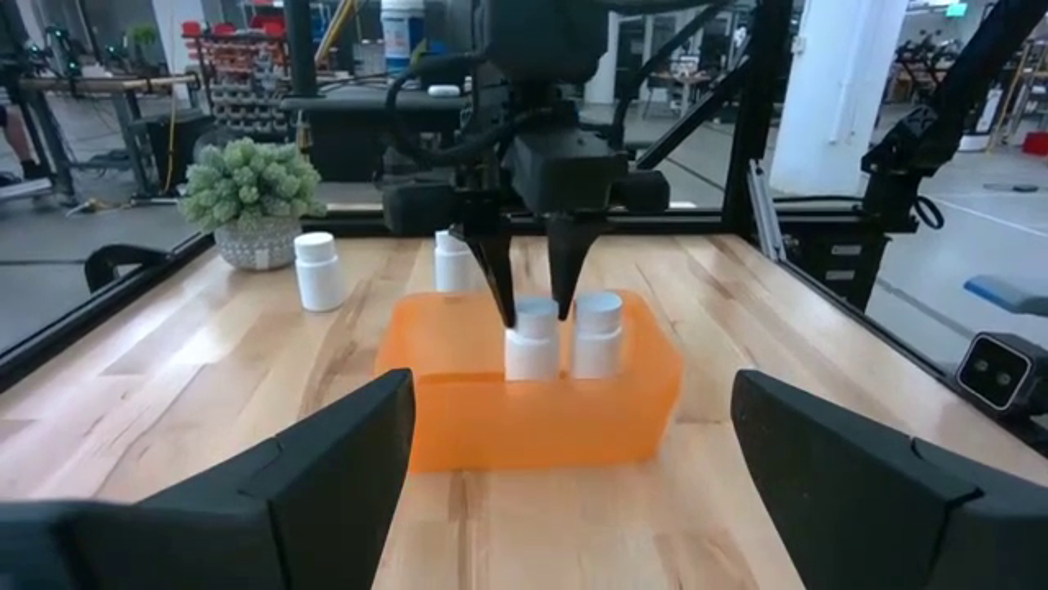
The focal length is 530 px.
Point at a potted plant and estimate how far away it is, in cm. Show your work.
Position in the image: (252, 179)
Opposite edges: (218, 250), (284, 146)
Size in pixels = √((284 - 218)² + (250 - 146)²) = 123 px
True size ≈ 15.0 cm
Distance = focal length × true size / size in pixels = 530 × 15.0 / 123 = 64.6 cm
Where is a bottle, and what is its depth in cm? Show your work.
Position in the image: (321, 279)
Opposite edges: (314, 234), (326, 310)
Size in pixels = √((326 - 314)² + (310 - 234)²) = 77 px
True size ≈ 8.0 cm
Distance = focal length × true size / size in pixels = 530 × 8.0 / 77 = 55.1 cm
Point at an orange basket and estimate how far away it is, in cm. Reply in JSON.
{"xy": [565, 423], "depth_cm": 33.0}
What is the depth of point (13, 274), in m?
2.453
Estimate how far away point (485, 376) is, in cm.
44.3
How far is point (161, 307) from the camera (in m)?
0.560
